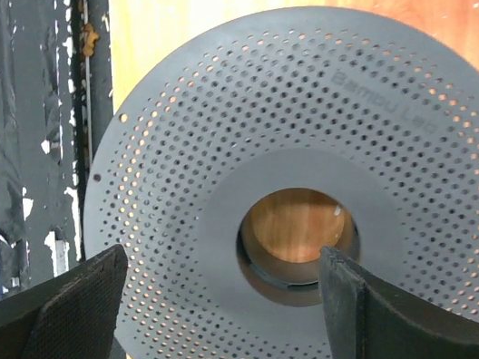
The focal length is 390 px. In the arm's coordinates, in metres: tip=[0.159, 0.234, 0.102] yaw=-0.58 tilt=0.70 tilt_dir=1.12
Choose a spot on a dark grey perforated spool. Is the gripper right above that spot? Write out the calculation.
Dark grey perforated spool: pixel (315, 98)
Where the gripper would land: (232, 238)
Gap right in the image ~ 0.033 m
Gap up in the image ~ 0.060 m
Image right, in the arm's axes = (cos(yaw), sin(yaw)) = (cos(-0.58), sin(-0.58)) = (0.836, -0.548)
Image up, in the arm's axes = (-sin(yaw), cos(yaw)) = (0.548, 0.836)
Move = gap right * image right + gap up * image up = 0.033 * (0.836, -0.548) + 0.060 * (0.548, 0.836) = (0.060, 0.032) m
New position = tip + move = (0.159, 0.234) + (0.060, 0.032) = (0.219, 0.266) m
Length of the move = sqrt(0.060**2 + 0.032**2) = 0.068 m
Lined up (within 0.02 m)? 0.068 >= 0.02, so no
